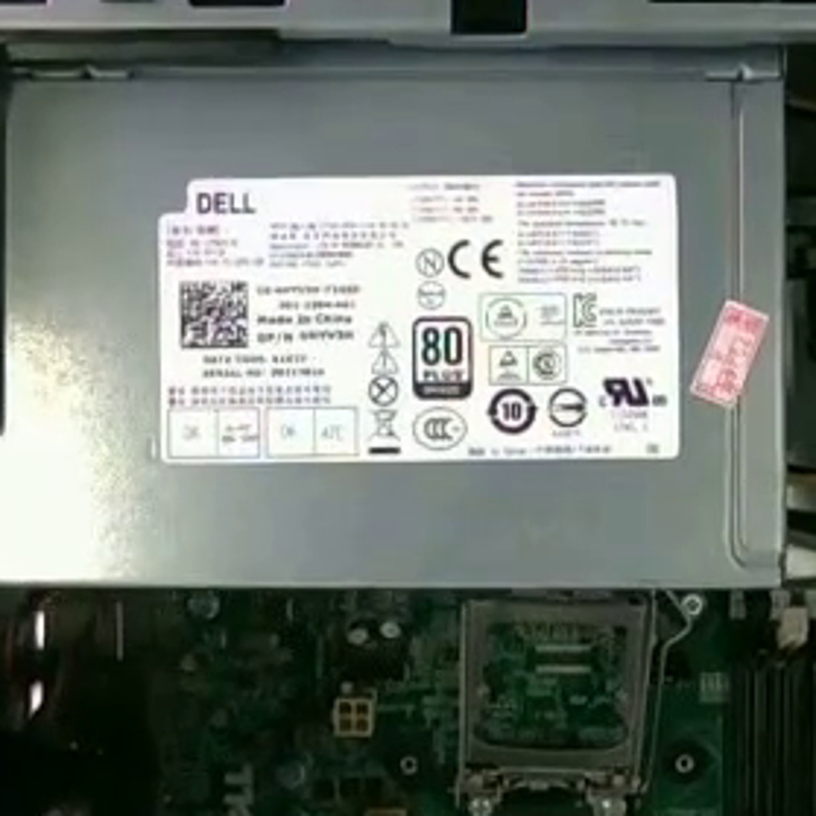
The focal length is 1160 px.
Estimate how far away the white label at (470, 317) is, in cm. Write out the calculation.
Real size: about 7.7 cm
Endpoints: (158, 322), (676, 315)
Size in the image = sqrt((676 - 158)^2 + (322 - 315)^2) = 518 px
Depth = focal length * real size / size in the image = 1160 * 7.7 / 518 = 17.2 cm
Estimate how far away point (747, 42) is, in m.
0.167
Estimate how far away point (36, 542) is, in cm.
17.3
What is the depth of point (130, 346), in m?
0.173
